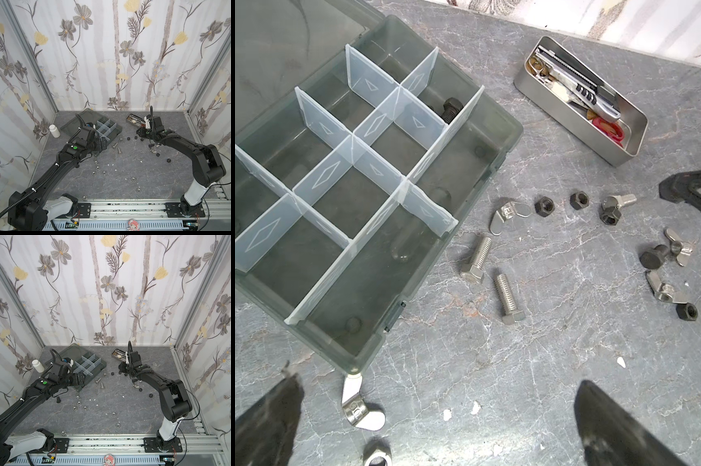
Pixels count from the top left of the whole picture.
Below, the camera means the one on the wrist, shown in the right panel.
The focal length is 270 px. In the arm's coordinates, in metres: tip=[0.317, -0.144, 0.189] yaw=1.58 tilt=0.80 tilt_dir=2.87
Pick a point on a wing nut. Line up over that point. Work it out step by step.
Wing nut: at (359, 407)
Spot straight below the gripper: (383, 350)
Error right in the image ≈ -0.018 m
Error up in the image ≈ -0.041 m
Image right, in the arm's axes = (cos(yaw), sin(yaw)) = (cos(1.58), sin(1.58)) = (-0.009, 1.000)
Image up, in the arm's axes = (-sin(yaw), cos(yaw)) = (-1.000, -0.009)
Move = error right · image right + error up · image up = -0.018 · (-0.009, 1.000) + (-0.041) · (-1.000, -0.009) = (0.041, -0.018) m
Target = tip + move = (0.317, -0.144) + (0.041, -0.018) = (0.358, -0.162) m
Distance to move = √(0.041² + (-0.018)²) = 0.045 m
Lined up already (within 0.02 m)? 0.045 ≥ 0.02, so no
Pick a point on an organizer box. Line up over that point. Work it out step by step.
Organizer box: at (503, 137)
Spot straight below the gripper: (383, 350)
Error right in the image ≈ 0.133 m
Error up in the image ≈ 0.227 m
Image right, in the arm's axes = (cos(yaw), sin(yaw)) = (cos(1.58), sin(1.58)) = (-0.009, 1.000)
Image up, in the arm's axes = (-sin(yaw), cos(yaw)) = (-1.000, -0.009)
Move = error right · image right + error up · image up = 0.133 · (-0.009, 1.000) + 0.227 · (-1.000, -0.009) = (-0.228, 0.131) m
Target = tip + move = (0.317, -0.144) + (-0.228, 0.131) = (0.089, -0.013) m
Distance to move = √((-0.228)² + 0.131²) = 0.263 m
Lined up already (within 0.02 m)? 0.263 ≥ 0.02, so no
